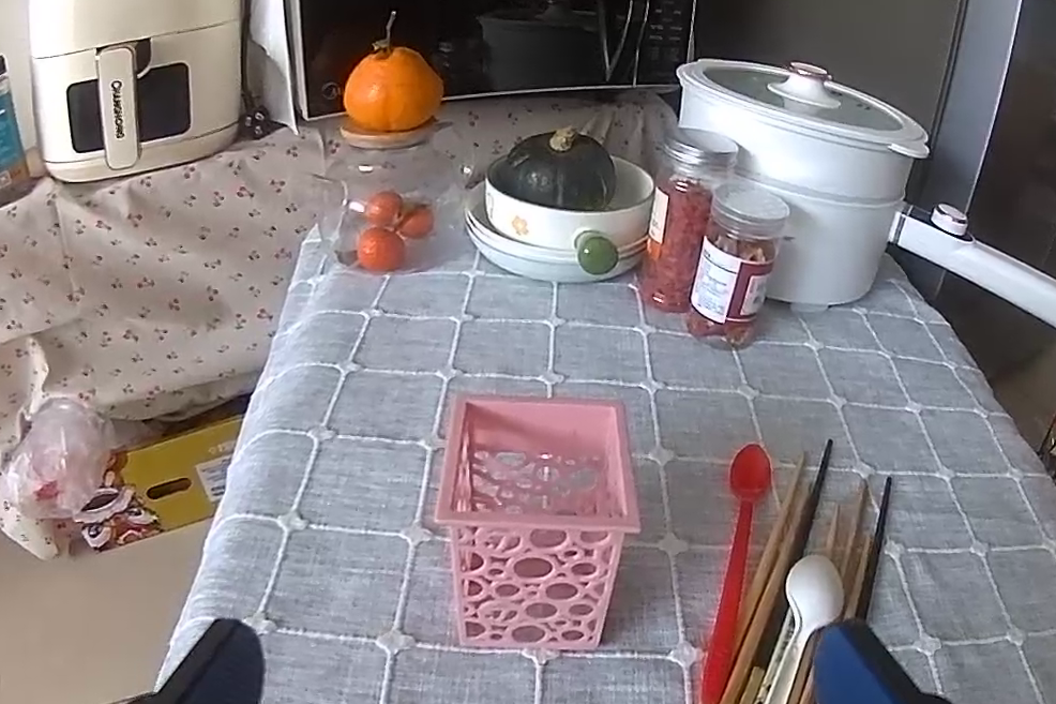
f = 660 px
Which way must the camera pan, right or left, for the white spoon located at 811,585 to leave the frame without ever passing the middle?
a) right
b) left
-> b)
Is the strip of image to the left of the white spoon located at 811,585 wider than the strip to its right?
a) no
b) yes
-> b)
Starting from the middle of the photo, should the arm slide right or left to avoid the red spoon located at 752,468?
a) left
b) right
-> a)
